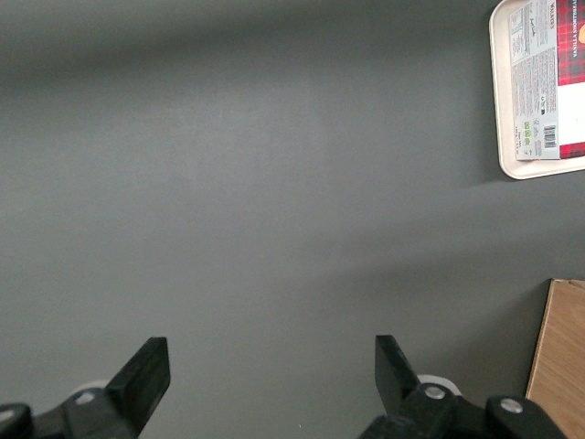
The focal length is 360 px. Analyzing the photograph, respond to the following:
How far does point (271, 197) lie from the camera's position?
558 millimetres

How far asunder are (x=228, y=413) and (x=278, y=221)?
0.360 meters

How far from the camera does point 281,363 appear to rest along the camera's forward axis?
1.991 feet

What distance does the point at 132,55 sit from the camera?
20.73 inches

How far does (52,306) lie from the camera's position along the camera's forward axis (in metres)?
0.601

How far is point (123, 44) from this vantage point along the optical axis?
524 millimetres

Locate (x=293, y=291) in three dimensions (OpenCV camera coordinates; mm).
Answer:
(-2, 110, 584)

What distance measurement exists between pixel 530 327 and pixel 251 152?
0.533 meters

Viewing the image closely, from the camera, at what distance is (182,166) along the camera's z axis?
55.4 centimetres

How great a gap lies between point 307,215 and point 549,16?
389 mm

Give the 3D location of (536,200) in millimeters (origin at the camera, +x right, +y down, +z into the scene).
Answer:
(367, -36, 537)

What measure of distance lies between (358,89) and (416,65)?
8.9 centimetres

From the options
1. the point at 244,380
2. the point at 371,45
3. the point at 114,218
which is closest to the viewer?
the point at 371,45

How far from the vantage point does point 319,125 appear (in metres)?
0.536

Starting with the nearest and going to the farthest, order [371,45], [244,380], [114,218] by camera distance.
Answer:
[371,45] < [114,218] < [244,380]

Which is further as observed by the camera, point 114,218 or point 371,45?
point 114,218

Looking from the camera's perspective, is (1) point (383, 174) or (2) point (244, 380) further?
(2) point (244, 380)

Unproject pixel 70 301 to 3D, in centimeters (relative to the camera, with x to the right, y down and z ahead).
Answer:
(-38.1, 13.1, 59.8)

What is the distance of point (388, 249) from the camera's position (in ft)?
1.849

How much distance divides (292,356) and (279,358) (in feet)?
0.079

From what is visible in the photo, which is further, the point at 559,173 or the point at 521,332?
the point at 521,332

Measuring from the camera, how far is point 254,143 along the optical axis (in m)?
0.544

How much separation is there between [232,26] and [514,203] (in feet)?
1.634
